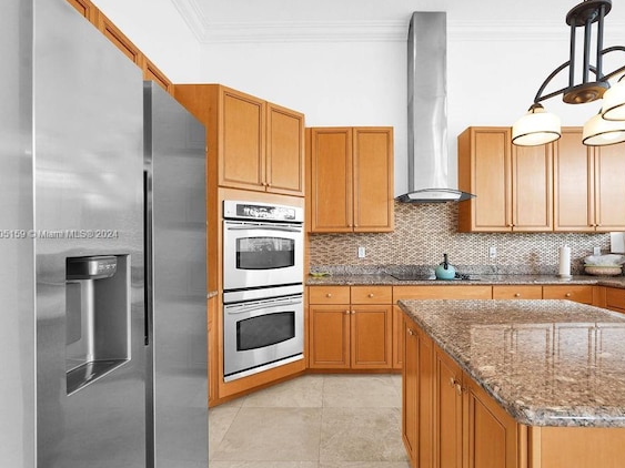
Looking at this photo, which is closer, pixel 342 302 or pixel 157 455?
pixel 157 455

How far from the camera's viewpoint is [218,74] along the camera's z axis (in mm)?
3783

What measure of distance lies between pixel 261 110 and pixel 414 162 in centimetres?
160

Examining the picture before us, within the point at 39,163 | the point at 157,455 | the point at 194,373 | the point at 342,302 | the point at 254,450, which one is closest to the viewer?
the point at 39,163

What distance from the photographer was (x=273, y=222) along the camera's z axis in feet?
9.65

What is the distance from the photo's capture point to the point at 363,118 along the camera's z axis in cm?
374

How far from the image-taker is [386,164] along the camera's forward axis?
340 cm

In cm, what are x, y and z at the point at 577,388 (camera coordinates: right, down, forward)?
(61, 36, 75)

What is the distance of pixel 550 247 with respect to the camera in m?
3.62

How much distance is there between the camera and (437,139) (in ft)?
11.2

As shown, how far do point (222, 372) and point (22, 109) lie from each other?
237 centimetres

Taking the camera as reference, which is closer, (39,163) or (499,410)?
(39,163)

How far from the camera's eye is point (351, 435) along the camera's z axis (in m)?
2.22

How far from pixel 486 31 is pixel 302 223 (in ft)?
9.61

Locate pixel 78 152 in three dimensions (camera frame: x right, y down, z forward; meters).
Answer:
(-0.49, -0.17, 0.75)

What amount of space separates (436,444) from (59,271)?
1.38 meters

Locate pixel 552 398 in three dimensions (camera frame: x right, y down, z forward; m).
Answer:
(0.52, 0.36, 0.71)

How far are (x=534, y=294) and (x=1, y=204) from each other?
141 inches

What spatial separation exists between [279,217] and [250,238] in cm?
33

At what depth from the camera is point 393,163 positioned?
138 inches

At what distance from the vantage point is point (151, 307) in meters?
1.09

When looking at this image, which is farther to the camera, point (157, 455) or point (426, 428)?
point (426, 428)

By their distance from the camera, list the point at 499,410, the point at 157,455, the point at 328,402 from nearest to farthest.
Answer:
the point at 499,410 → the point at 157,455 → the point at 328,402
